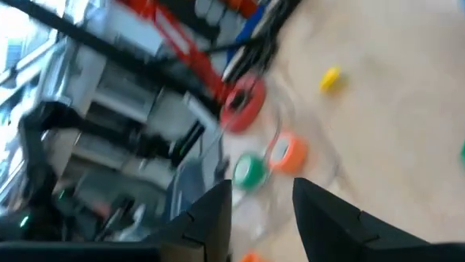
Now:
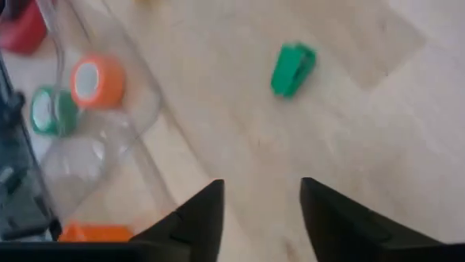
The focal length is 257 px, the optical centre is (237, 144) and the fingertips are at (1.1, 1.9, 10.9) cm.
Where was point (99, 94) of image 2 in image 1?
[287, 160]
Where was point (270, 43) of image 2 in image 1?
[460, 119]
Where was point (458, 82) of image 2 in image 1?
out of view
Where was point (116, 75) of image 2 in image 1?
[301, 148]
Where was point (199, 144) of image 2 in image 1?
[371, 207]
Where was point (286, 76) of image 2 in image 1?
out of view
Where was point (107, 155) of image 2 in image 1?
[281, 210]
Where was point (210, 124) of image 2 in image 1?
[385, 190]
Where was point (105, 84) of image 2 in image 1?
[292, 153]
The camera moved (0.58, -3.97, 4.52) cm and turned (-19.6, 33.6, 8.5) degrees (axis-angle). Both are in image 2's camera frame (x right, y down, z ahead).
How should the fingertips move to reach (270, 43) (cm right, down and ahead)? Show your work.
In image 1: (460, 119)
Lens distortion: small
With the camera's turn undone = (460, 119) rotated by (19.6, -33.6, -8.5) degrees = (269, 22)
Shift in y = 22 - 43 = -21 px
Pixels from centre = 22 - 144 = -122 px
Depth = (focal length × move down - pixels from centre × move ahead) / shift = (257 × (-3.97) - (-122) × 4.52) / (-21) = (-1020.29 - (-551.44)) / (-21) = -468.85 / (-21) = 22.3 cm
Right of the camera = (x - centre x) × depth / focal length = (270 - 237) × 22.3 / 257 = 2.9 cm
Down from the camera = (y - centre y) × depth / focal length = (43 - 144) × 22.3 / 257 = -8.8 cm
From the fingertips = (right, down, depth) - fingertips = (2.9, -8.8, 22.3) - (1.1, 1.9, 10.9) = (1.8, -10.7, 11.4) cm
Between the fingers? no
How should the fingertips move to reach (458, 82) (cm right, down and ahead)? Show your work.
In image 1: out of view, so can't triangulate
Estimated depth ≈ 15.4 cm
Right of the camera ≈ 13.4 cm
Down from the camera ≈ -3.7 cm
From the fingertips = (right, down, depth) - fingertips = (13.4, -3.7, 15.4) - (1.1, 1.9, 10.9) = (12.3, -5.6, 4.5) cm
Between the fingers? no
